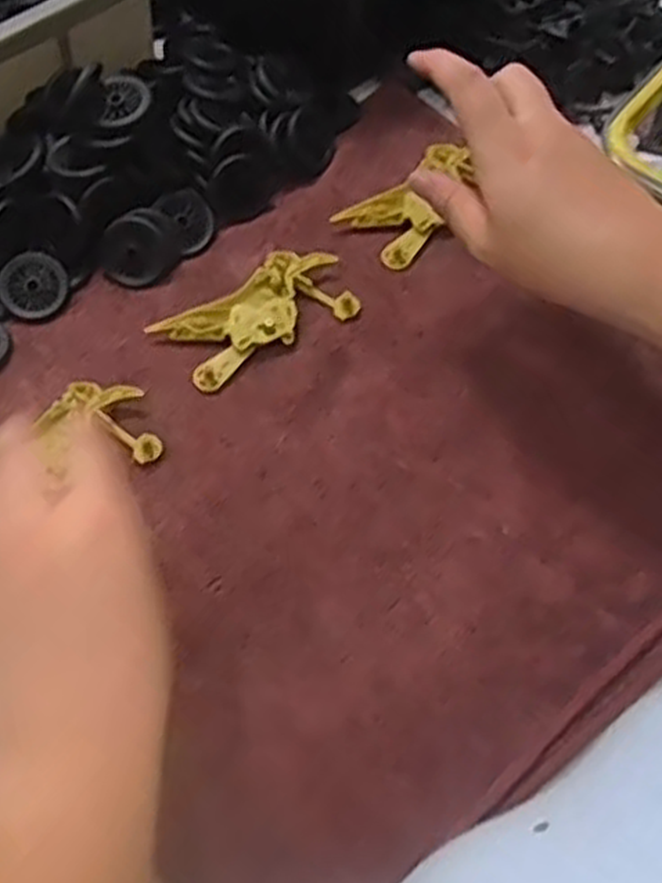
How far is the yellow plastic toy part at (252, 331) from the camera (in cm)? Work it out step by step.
Opposite edges: (169, 343), (335, 255)
Real size ≈ 10.0 cm
Size in pixels = √((335 - 169)² + (343 - 255)²) = 188 px
Focal length ≈ 930 px
Depth = focal length · real size / size in pixels = 930 · 10.0 / 188 = 49.5 cm
